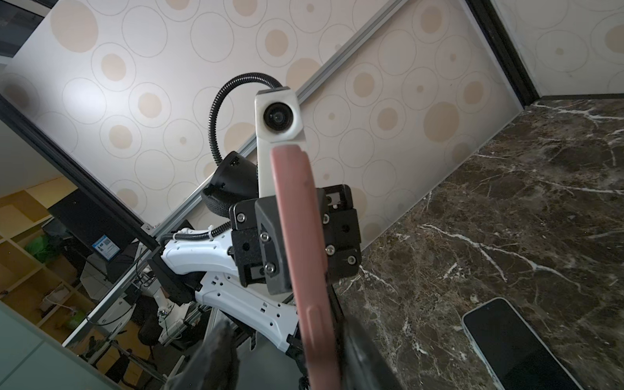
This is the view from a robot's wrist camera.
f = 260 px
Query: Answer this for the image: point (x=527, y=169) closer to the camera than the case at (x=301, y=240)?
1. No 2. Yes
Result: 1. No
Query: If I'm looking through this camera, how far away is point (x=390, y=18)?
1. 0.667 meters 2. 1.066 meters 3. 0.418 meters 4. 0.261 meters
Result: 1. 0.667 meters
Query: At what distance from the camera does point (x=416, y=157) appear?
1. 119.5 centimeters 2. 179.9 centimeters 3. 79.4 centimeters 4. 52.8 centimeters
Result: 3. 79.4 centimeters
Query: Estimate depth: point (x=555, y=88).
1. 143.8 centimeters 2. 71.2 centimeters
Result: 2. 71.2 centimeters
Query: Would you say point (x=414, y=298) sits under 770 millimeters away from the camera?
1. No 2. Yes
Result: 2. Yes
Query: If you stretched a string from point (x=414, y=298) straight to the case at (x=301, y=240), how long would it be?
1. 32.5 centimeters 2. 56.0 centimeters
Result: 2. 56.0 centimeters
